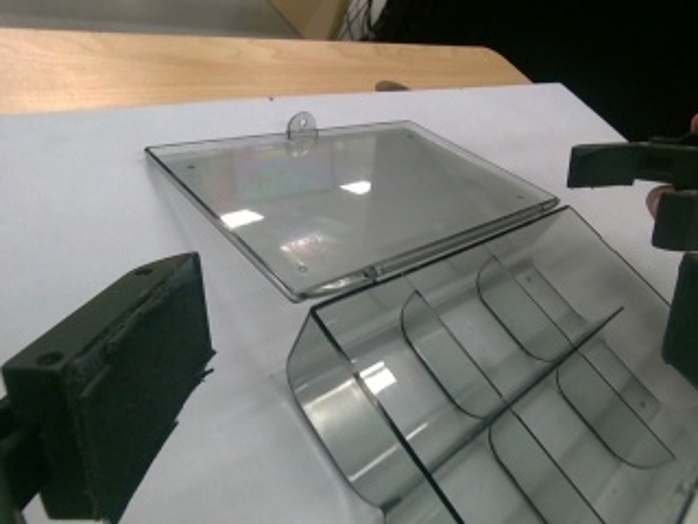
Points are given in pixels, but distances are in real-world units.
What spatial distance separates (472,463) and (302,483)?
7.0 cm

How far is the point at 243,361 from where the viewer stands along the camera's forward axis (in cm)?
18.1

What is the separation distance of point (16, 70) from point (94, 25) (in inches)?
58.60

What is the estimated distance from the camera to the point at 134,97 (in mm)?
289

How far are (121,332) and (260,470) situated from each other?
4.32 inches

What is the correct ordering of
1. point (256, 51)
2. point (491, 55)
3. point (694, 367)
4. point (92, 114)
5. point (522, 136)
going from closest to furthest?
point (694, 367)
point (92, 114)
point (256, 51)
point (522, 136)
point (491, 55)

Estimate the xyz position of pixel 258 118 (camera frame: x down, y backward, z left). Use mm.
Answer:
(-84, -282, 52)

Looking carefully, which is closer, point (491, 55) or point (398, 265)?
point (398, 265)

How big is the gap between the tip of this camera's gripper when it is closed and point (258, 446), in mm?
94

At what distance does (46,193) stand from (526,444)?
0.226 m

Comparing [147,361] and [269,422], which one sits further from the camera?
[269,422]

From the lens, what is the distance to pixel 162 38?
33.6 centimetres

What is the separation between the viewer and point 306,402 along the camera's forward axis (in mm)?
176

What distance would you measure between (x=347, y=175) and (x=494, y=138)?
167mm

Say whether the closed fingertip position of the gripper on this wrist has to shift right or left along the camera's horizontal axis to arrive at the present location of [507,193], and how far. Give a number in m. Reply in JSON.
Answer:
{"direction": "right", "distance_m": 0.072}

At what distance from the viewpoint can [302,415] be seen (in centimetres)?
17.6

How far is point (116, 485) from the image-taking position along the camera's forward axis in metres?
0.070

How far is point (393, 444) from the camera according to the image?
0.444 feet

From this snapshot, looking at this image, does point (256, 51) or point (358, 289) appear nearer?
point (358, 289)

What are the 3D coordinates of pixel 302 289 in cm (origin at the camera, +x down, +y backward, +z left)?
(0.9, -15.9, 1.5)

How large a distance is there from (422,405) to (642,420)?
13.0 centimetres

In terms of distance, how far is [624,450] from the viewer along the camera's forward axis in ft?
0.712

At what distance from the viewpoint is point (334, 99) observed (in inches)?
12.90

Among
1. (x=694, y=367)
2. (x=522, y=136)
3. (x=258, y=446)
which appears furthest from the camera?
(x=522, y=136)

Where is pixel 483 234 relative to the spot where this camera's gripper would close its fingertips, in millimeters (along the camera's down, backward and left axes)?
(-14, -102, -43)

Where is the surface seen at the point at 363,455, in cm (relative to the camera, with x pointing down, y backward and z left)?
(7.0, -17.2, -0.5)

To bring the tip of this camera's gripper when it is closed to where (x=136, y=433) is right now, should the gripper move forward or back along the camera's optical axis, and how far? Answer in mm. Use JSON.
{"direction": "back", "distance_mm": 37}
